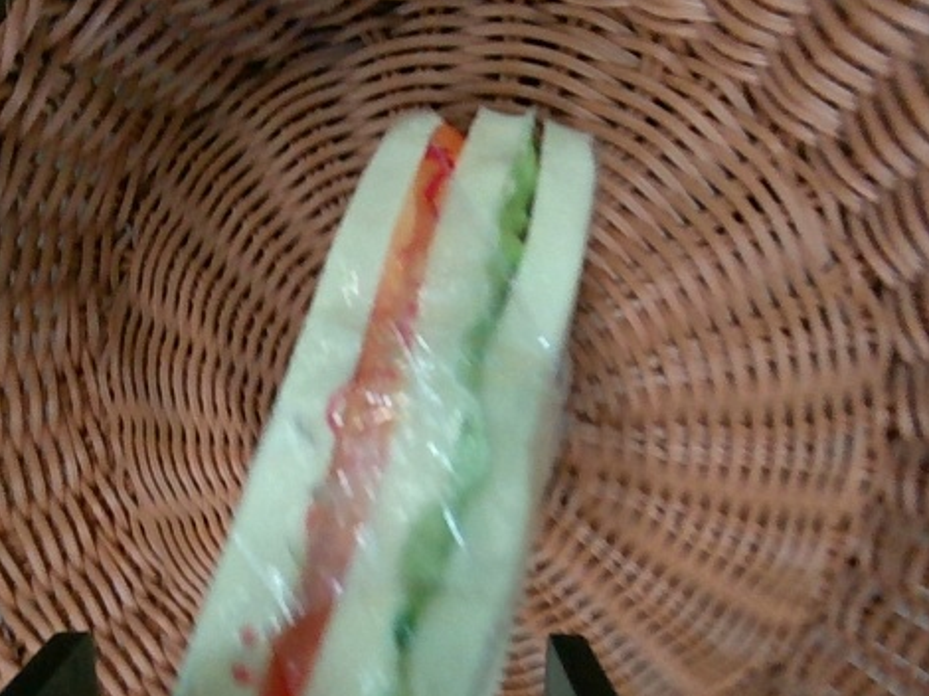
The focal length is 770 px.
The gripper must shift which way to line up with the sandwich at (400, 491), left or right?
right
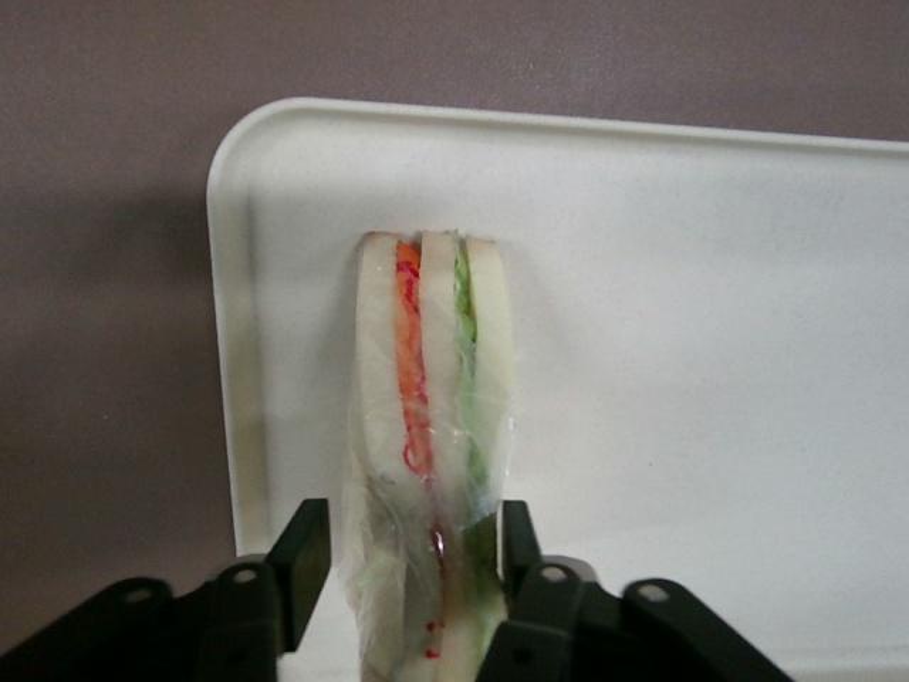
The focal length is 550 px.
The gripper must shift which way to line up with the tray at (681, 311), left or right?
right
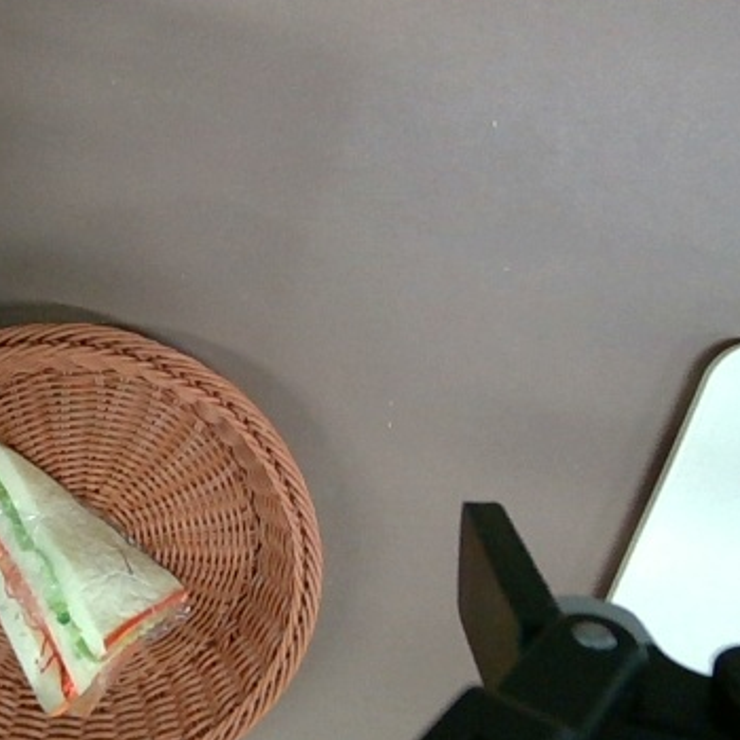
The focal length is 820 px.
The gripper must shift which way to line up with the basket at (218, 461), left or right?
left
